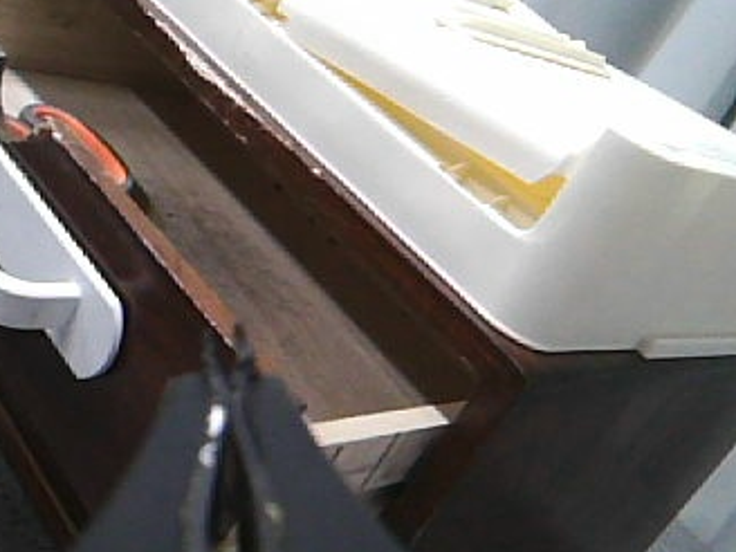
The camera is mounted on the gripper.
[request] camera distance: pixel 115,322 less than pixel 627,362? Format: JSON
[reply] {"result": true}
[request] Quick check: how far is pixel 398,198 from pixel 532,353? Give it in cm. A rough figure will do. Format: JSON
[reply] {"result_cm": 7}
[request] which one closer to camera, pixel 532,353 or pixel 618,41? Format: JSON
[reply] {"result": "pixel 532,353"}
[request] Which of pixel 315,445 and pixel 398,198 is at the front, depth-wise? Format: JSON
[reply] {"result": "pixel 315,445"}
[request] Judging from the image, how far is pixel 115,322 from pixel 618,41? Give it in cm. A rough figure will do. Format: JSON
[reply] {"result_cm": 66}
